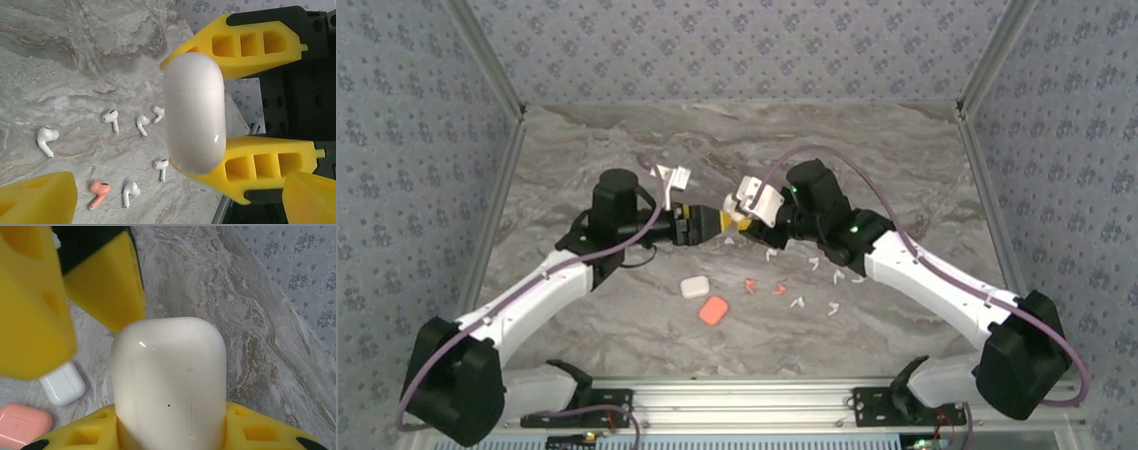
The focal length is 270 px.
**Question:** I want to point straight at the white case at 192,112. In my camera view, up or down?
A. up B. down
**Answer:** A

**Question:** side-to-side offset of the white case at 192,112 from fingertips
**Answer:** 0.005 metres right

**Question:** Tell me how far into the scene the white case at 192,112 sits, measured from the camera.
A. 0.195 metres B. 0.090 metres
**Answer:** B

